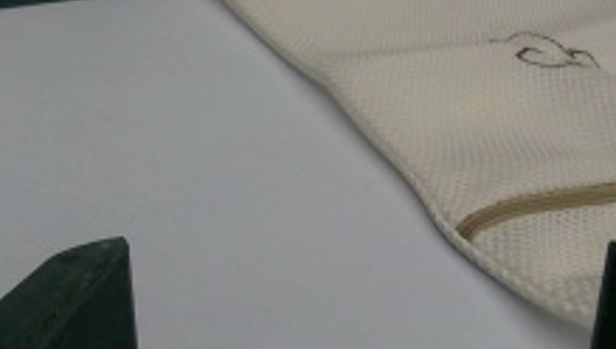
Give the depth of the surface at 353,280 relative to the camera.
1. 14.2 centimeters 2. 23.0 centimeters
2
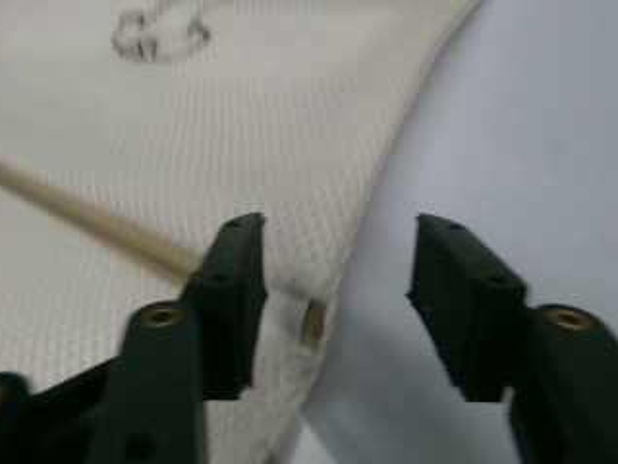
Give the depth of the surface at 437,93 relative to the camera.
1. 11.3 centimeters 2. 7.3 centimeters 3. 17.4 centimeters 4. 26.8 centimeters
3
